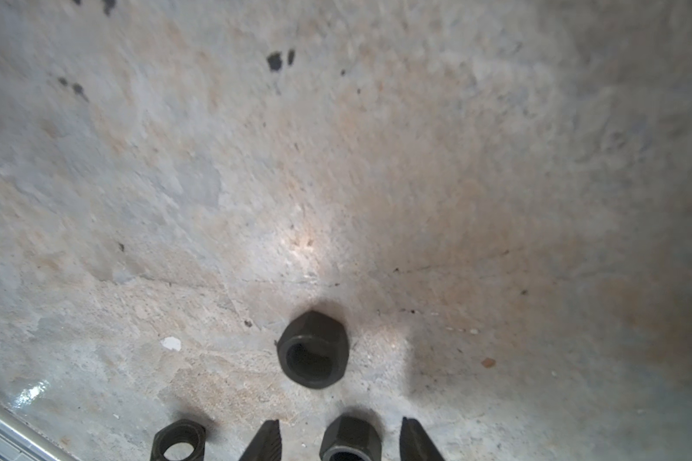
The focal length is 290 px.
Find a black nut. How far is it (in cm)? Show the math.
Pixel: (311, 348)
Edge pixels: (298, 383), (331, 317)
Size in the image = sqrt((331 - 298)^2 + (383 - 317)^2) = 74 px
Physical size ≈ 2.5 cm
Depth = focal length * physical size / size in the image = 290 * 2.5 / 74 = 9.8 cm
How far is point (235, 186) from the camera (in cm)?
8.9
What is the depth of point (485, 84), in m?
0.067
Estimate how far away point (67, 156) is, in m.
0.096
